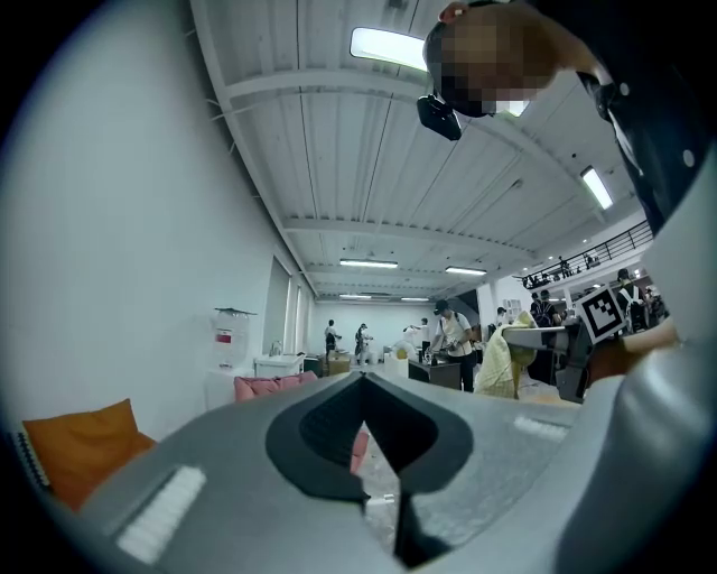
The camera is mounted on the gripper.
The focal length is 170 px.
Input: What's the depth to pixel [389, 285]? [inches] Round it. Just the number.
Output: 204
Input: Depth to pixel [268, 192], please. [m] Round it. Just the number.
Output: 1.72
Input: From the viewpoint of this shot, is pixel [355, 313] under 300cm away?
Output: No
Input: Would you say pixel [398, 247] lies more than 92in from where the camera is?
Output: Yes
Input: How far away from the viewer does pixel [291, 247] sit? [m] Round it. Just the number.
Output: 2.93
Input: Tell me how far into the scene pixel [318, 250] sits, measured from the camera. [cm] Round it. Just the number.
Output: 351
